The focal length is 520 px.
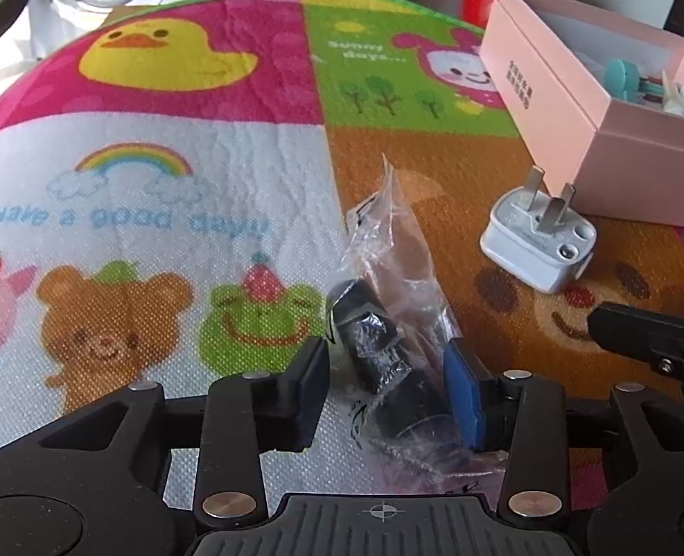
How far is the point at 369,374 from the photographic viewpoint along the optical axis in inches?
5.66

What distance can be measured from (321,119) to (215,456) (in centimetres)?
23.4

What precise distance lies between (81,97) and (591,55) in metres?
0.386

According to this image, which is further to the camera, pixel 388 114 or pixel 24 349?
pixel 388 114

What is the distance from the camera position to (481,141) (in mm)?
288

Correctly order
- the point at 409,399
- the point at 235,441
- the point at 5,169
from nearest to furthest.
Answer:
the point at 235,441, the point at 409,399, the point at 5,169

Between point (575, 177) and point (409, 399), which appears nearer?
point (409, 399)

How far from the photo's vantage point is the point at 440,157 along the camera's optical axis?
0.889ft

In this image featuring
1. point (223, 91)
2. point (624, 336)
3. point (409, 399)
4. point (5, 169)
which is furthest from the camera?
point (223, 91)

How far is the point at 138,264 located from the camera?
7.30 inches

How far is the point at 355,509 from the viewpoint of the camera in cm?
6.3

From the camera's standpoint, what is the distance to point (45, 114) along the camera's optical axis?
9.69 inches

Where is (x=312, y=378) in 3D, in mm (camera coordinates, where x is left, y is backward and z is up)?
(7, -119, -23)

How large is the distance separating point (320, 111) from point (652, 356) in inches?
8.54

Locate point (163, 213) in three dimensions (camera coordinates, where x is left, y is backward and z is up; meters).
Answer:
(0.075, -0.206, 0.026)

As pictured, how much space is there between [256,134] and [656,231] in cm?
22.8

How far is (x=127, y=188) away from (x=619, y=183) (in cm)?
23.9

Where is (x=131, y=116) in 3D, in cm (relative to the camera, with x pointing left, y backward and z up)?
(11.4, -25.1, 8.3)

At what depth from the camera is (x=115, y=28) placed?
0.333m

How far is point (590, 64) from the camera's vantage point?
0.350m

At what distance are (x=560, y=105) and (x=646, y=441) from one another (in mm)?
224

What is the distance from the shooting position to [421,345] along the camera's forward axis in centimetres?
14.6
